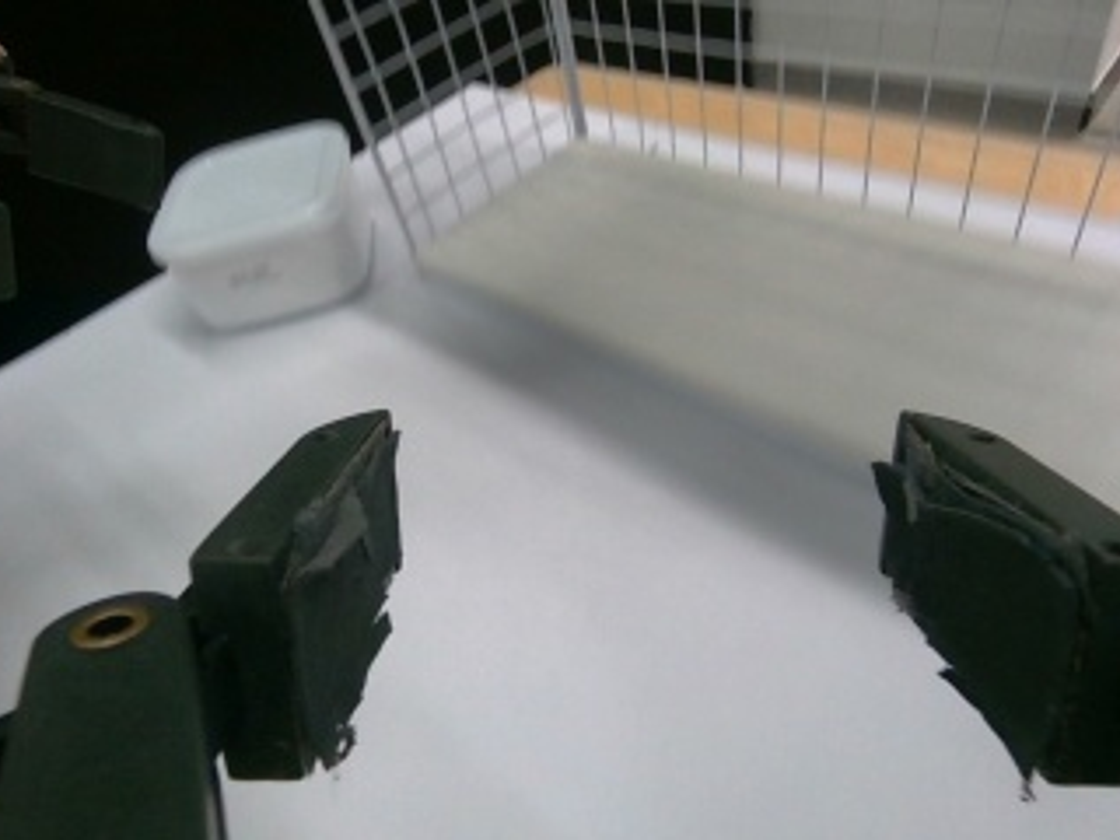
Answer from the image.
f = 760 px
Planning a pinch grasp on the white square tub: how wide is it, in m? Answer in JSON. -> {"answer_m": 0.117}
